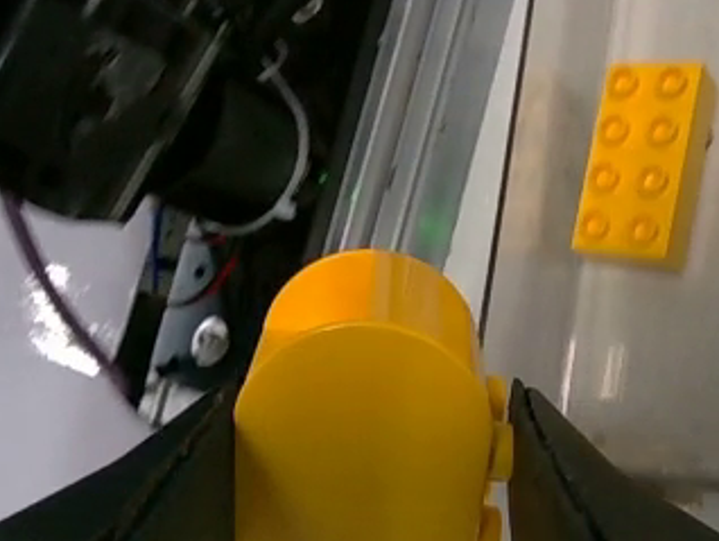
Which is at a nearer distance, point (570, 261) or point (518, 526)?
point (518, 526)

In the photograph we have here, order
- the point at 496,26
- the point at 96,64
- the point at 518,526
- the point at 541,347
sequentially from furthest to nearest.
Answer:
the point at 496,26 > the point at 541,347 > the point at 96,64 > the point at 518,526

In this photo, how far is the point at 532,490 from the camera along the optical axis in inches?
4.40

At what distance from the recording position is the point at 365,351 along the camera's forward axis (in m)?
0.13

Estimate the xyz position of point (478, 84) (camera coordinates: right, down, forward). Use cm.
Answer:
(4.7, -7.3, 34.9)

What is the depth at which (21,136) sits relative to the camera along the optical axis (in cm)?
26.7

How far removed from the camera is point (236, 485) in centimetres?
13.2

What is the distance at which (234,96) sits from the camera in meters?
0.33

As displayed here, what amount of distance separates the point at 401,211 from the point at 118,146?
12.0 cm

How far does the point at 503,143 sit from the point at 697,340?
10.6 centimetres

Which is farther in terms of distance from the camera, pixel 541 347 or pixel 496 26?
pixel 496 26

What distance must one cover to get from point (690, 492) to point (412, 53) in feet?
0.68

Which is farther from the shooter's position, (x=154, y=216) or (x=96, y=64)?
(x=154, y=216)

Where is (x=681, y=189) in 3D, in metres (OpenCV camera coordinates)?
(0.100, -0.025, 0.269)

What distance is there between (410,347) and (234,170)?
0.22 m

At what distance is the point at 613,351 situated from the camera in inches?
11.32

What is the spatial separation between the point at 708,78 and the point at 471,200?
96mm

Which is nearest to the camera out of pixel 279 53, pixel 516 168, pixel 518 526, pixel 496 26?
pixel 518 526

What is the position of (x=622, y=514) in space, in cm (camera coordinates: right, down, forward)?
(2.7, 2.5, 8.8)

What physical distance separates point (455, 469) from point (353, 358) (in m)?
0.02

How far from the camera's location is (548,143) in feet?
1.05

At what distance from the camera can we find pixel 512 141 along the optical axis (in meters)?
0.32

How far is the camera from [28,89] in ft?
0.88
